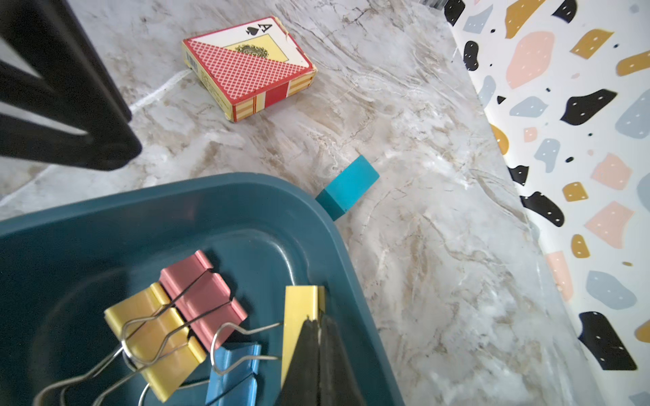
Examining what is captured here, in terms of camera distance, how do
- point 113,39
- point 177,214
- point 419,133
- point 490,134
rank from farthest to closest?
1. point 490,134
2. point 419,133
3. point 113,39
4. point 177,214

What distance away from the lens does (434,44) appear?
0.346 metres

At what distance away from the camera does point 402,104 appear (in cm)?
27.6

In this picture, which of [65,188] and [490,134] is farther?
[490,134]

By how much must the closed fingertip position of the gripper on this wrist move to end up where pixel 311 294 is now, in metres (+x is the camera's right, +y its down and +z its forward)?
(-0.005, -0.007, 0.019)

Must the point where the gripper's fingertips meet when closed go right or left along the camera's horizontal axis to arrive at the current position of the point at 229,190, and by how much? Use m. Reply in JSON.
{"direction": "left", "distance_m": 0.047}

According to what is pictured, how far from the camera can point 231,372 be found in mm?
125

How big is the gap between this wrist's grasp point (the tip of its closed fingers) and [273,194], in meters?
0.067

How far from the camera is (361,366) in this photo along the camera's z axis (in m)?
0.121

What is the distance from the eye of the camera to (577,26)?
266 millimetres

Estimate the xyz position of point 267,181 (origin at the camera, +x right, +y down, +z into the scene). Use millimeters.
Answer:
(-27, -10, 118)

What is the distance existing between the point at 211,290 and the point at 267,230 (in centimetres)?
5.0

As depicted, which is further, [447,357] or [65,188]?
[447,357]

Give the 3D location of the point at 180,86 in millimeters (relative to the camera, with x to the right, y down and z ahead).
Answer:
(-116, -89, 189)

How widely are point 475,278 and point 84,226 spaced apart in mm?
296

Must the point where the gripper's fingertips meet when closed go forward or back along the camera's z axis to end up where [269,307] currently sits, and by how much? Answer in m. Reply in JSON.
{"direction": "forward", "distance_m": 0.062}

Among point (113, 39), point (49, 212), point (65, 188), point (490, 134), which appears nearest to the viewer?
point (49, 212)

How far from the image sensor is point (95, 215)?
0.093m

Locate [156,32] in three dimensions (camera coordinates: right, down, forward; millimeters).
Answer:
(-142, -136, 197)

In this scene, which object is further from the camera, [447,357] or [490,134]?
[490,134]

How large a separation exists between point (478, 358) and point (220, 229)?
24.2cm

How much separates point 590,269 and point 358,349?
1.093 ft

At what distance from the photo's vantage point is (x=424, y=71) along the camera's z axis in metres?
0.314

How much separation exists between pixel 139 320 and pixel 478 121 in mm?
408

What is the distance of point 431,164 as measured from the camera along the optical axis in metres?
0.261

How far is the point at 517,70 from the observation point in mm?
321

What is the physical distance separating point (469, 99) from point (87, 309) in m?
0.446
